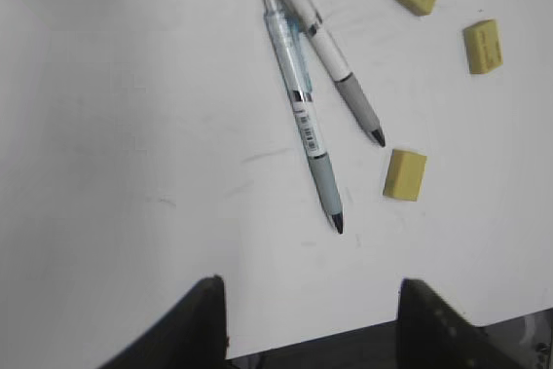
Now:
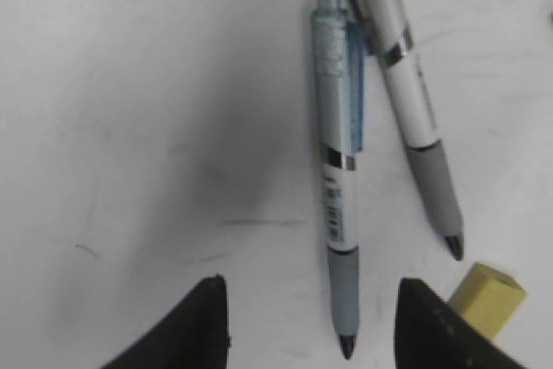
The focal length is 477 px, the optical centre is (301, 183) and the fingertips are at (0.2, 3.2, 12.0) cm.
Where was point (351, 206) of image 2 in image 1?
[317, 125]
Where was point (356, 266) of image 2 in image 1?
[329, 165]
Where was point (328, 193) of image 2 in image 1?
[301, 120]
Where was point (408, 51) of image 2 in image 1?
[321, 24]
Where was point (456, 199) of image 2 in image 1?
[370, 105]
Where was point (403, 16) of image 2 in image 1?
[313, 6]
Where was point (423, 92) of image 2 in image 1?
[335, 46]
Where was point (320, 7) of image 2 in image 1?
[267, 10]
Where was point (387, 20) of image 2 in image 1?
[305, 11]
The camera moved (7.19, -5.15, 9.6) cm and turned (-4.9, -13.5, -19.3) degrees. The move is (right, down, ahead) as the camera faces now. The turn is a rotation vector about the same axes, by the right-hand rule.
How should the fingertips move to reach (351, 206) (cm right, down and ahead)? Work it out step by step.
Match in image 1: (317, 125)
Lens distortion: small
Corrected for the turn = (317, 125) rotated by (4.9, 13.5, 19.3) degrees = (458, 109)
Disparity in x = 458 - 351 = 107 px
Pixels from centre = 458 - 301 = 157 px
Depth = (focal length × move right - pixels from centre × move ahead) / disparity = (477 × 7.19 - 157 × 9.6) / 107 = (3429.63 - 1507.2) / 107 = 1922.43 / 107 = 18.0 cm
Right of the camera = (x - centre x) × depth / focal length = (351 - 301) × 18.0 / 477 = 1.9 cm
Down from the camera = (y - centre y) × depth / focal length = (206 - 183) × 18.0 / 477 = 0.9 cm
From the fingertips = (right, down, depth) - fingertips = (1.9, 0.9, 18.0) - (0.2, 3.2, 12.0) = (1.7, -2.3, 6.0) cm
Between the fingers? no
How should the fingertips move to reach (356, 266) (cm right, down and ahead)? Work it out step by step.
Match in image 1: (329, 165)
Lens distortion: small
Corrected for the turn = (329, 165) rotated by (4.9, 13.5, 19.3) degrees = (456, 153)
Disparity in y = 153 - 266 = -113 px
Pixels from centre = 153 - 183 = -30 px
Depth = (focal length × move down - pixels from centre × move ahead) / disparity = (477 × (-5.15) - (-30) × 9.6) / (-113) = (-2456.55 - (-288)) / (-113) = -2168.55 / (-113) = 19.2 cm
Right of the camera = (x - centre x) × depth / focal length = (356 - 301) × 19.2 / 477 = 2.2 cm
Down from the camera = (y - centre y) × depth / focal length = (266 - 183) × 19.2 / 477 = 3.3 cm
From the fingertips = (right, down, depth) - fingertips = (2.2, 3.3, 19.2) - (0.2, 3.2, 12.0) = (2.0, 0.1, 7.2) cm
Between the fingers? no
